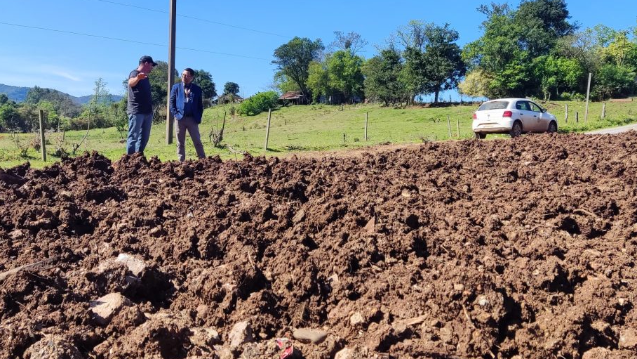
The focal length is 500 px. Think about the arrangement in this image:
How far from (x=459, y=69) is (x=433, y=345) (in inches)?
2260

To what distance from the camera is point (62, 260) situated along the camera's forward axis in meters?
3.69

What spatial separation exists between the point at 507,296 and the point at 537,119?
52.6ft

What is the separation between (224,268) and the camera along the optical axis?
3389 mm

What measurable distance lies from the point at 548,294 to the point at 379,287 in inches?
40.4

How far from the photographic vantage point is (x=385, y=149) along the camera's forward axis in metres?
14.3

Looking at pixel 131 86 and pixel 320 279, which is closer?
pixel 320 279

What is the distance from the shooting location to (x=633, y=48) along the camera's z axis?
60.7m

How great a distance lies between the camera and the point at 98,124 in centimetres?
4384

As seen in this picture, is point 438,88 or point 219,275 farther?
point 438,88

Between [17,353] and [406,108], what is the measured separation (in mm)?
48724

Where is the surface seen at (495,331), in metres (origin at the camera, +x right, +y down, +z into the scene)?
(0.96, 0.83, 2.72)

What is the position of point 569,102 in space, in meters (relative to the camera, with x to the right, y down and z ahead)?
(23.48, -7.16, 45.89)

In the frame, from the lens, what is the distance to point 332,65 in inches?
2799

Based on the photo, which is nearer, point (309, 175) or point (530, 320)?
point (530, 320)

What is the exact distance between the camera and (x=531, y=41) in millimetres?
63969

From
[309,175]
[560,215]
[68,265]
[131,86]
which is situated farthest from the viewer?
[131,86]

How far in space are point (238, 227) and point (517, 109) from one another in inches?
579

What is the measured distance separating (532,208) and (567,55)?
6620 cm

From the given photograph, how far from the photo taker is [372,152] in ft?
42.6

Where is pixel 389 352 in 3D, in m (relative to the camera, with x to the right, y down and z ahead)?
(0.37, 0.89, 2.59)

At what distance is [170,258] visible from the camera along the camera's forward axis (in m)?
3.77

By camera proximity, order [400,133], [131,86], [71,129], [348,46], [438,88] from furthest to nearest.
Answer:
[348,46]
[438,88]
[71,129]
[400,133]
[131,86]
